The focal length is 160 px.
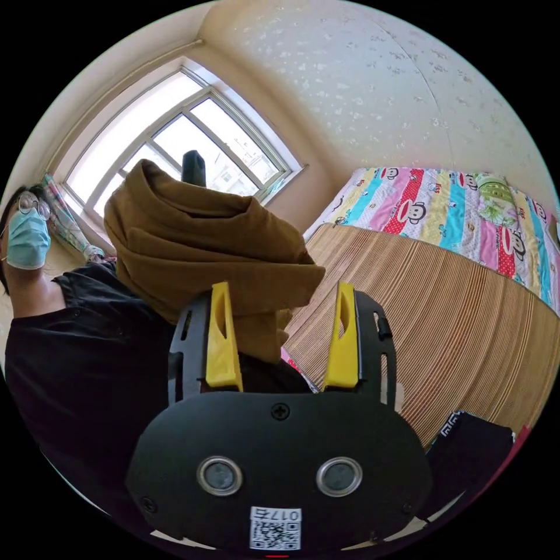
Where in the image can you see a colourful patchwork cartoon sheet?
[455, 209]

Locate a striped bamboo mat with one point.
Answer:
(443, 326)

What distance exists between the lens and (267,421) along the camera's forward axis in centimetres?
4.1
